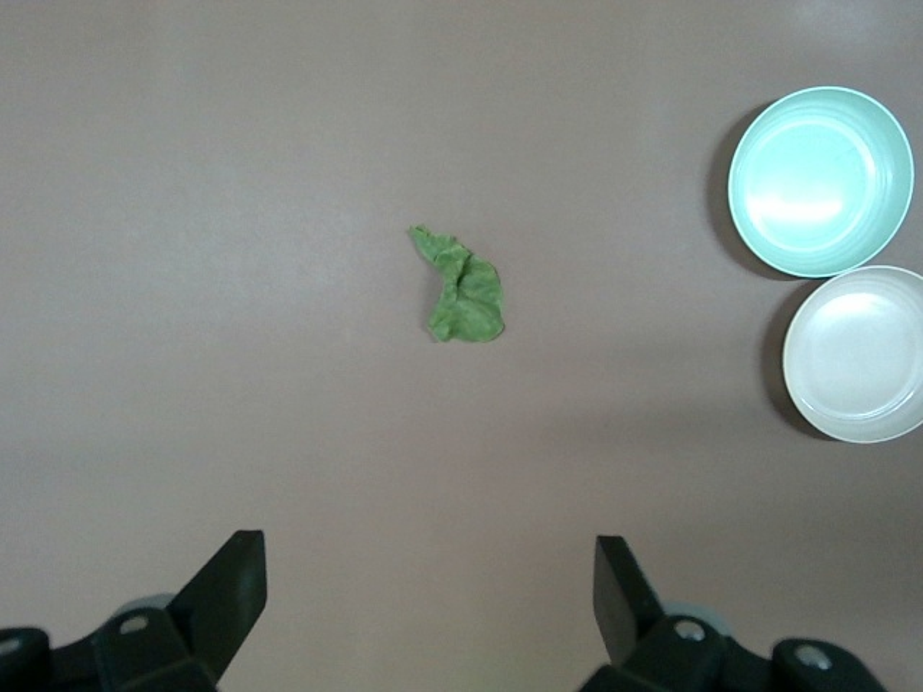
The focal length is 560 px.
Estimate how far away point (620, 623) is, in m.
0.12
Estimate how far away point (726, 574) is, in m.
0.66
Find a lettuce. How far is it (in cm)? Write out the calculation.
Pixel: (465, 291)
Endpoints: (450, 237), (471, 341)
Span in the image = sqrt((471 - 450)**2 + (341 - 237)**2) = 106 px
True span ~ 11.7 cm
Distance from the camera = focal length * true span / span in the image = 560 * 11.7 / 106 = 61.8 cm
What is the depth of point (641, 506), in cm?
65.5
